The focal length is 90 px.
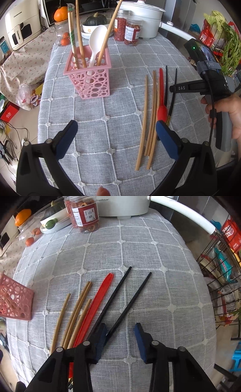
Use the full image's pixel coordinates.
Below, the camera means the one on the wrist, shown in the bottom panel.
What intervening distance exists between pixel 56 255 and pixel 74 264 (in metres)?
0.072

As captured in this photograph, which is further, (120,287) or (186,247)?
(186,247)

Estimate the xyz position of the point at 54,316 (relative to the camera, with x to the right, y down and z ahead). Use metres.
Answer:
(-0.111, 0.024, 0.125)

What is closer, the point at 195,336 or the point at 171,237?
the point at 195,336

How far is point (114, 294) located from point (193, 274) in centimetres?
16.7

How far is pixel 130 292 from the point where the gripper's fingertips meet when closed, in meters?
0.053

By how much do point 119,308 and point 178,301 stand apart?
0.097m

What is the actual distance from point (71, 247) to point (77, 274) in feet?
0.276

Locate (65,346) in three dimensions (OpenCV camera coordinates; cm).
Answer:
(-8.4, 6.8, 11.0)

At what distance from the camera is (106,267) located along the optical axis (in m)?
0.146

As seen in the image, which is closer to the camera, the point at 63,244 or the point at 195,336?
the point at 195,336

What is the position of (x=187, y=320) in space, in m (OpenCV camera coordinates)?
(0.111, 0.030, 0.123)

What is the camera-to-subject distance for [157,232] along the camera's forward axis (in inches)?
6.85

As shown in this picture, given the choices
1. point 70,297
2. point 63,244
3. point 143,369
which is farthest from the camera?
point 63,244

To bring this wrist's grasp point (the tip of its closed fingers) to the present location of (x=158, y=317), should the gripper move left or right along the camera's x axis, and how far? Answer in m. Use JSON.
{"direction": "right", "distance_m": 0.053}

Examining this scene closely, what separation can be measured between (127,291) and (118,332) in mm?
61

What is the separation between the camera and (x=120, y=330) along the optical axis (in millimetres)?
122

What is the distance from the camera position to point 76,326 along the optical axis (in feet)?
0.388

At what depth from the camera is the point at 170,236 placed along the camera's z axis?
0.171 meters

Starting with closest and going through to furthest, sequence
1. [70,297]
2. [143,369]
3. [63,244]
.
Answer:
[143,369]
[70,297]
[63,244]

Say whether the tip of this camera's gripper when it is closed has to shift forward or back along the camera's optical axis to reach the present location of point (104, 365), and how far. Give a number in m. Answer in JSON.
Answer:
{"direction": "back", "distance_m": 0.021}

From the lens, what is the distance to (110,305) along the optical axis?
131mm

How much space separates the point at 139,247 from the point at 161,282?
8.3 centimetres

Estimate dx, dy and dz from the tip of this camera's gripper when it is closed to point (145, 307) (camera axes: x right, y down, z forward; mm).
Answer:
(34, -29, 1)

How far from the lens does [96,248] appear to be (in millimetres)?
157

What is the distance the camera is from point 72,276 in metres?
0.142

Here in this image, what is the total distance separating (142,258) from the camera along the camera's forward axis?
5.96 inches
